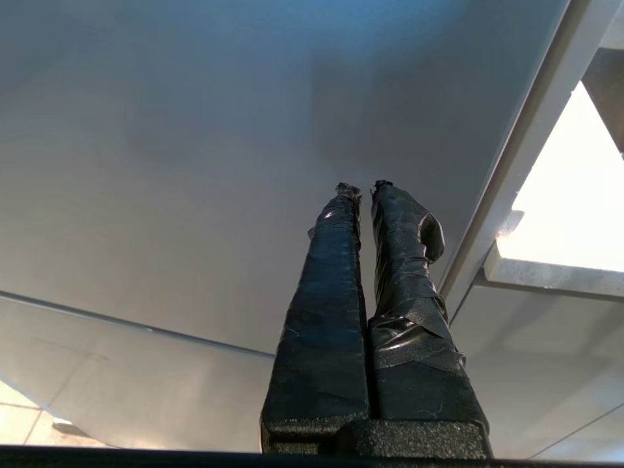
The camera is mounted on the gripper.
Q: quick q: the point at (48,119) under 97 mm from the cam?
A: No
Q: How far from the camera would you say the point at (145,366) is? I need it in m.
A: Roughly 0.513 m.
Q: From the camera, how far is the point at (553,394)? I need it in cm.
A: Depth: 65.2 cm.
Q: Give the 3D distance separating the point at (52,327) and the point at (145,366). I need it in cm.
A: About 11.2 cm.
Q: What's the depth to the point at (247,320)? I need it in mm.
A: It's 359 mm away.
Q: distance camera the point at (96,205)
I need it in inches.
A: 10.9 in or so.
